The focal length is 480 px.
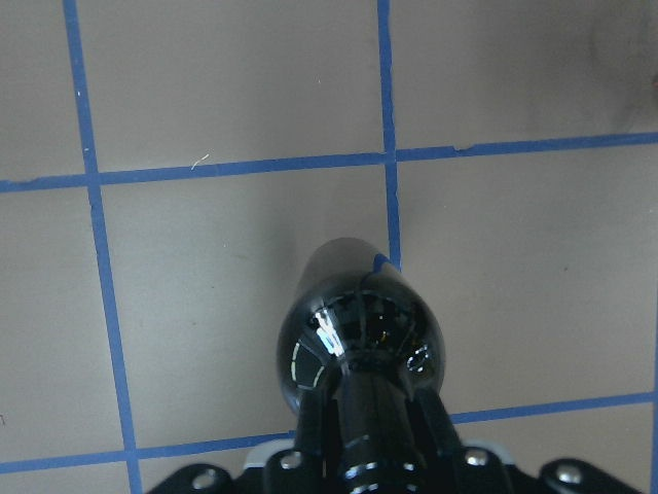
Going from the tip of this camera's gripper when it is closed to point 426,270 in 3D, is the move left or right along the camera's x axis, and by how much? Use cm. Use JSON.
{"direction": "right", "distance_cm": 6.8}

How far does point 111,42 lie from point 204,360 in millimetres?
265

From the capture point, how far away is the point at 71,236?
38.5 cm

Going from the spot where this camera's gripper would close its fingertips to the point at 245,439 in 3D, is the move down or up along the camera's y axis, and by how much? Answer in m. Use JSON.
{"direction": "down", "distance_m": 0.113}

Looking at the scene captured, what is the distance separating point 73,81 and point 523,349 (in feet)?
1.435

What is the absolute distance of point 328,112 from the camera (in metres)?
0.386

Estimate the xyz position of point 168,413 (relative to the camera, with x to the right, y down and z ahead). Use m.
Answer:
(-0.143, 0.145, 0.411)

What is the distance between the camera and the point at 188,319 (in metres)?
0.401

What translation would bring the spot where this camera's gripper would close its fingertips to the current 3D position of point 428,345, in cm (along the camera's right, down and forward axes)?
(2.7, -1.8, 3.3)

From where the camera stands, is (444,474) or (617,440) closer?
(444,474)

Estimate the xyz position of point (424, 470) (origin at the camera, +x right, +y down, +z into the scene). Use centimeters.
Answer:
(2.2, 5.5, 11.7)

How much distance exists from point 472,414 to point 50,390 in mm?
368

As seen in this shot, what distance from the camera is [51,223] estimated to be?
382 millimetres

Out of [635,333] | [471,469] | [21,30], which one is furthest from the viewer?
[635,333]

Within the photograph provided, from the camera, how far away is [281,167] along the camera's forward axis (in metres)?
0.389

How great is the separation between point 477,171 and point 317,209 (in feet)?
0.457

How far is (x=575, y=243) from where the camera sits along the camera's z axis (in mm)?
417

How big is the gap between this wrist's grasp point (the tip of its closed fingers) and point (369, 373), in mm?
15

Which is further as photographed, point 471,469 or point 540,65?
point 540,65

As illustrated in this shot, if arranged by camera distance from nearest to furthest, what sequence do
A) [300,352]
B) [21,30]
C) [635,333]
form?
[300,352], [21,30], [635,333]

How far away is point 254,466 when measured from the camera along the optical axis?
12.5 centimetres

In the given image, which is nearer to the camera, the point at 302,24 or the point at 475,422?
the point at 302,24

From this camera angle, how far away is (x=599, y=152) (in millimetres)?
407

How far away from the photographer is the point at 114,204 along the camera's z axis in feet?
1.259

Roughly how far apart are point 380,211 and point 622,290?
23.2 cm

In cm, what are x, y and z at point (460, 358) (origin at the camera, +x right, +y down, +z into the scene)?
(11.3, 10.0, 42.4)

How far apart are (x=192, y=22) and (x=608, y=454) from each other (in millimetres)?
530
